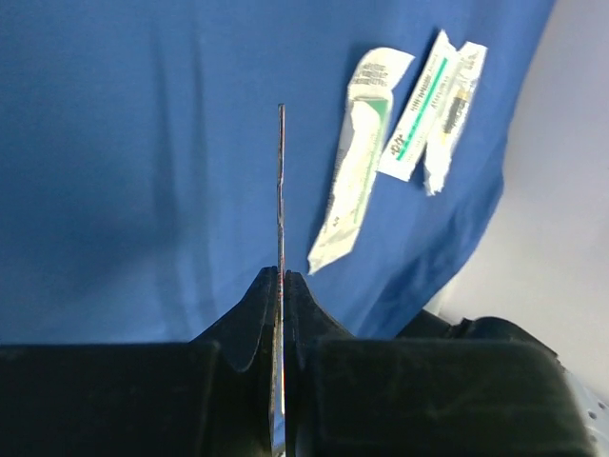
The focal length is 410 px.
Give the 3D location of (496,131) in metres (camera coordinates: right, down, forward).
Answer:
(0.223, -0.113, 0.489)

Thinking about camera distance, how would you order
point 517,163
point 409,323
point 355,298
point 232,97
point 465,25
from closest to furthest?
point 232,97, point 465,25, point 355,298, point 409,323, point 517,163

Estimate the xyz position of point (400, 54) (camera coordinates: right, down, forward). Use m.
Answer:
(0.051, -0.093, 0.223)

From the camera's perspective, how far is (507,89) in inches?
18.21

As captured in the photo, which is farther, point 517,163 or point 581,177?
point 517,163

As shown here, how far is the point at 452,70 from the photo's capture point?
28.8 cm

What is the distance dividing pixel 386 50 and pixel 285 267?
12.5 cm

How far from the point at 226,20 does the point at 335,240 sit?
0.497ft

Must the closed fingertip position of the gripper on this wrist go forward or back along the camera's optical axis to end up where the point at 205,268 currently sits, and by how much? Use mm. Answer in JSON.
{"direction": "forward", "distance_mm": 24}

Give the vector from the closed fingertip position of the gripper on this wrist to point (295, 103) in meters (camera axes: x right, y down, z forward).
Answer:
(0.006, -0.073, 0.028)

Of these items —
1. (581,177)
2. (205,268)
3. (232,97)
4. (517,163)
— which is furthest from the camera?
(517,163)

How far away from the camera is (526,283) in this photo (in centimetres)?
64.9

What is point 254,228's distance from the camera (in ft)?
0.624

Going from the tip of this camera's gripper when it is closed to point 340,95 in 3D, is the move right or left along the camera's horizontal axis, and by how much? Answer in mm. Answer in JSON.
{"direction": "right", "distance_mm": 27}

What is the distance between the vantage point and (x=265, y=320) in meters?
0.096

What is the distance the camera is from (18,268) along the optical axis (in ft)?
0.357

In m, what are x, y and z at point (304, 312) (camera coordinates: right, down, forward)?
(0.000, 0.021, 0.102)

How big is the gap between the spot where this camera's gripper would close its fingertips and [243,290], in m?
0.060

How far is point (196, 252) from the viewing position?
0.540 ft

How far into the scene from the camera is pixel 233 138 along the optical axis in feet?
0.509

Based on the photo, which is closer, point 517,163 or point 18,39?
point 18,39

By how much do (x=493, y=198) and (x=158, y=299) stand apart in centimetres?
50.9

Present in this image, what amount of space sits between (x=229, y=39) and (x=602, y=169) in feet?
1.831

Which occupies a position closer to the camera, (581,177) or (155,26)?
(155,26)

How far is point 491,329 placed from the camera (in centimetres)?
37.4

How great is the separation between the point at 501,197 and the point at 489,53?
0.302 metres

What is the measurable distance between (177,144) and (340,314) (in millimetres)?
227
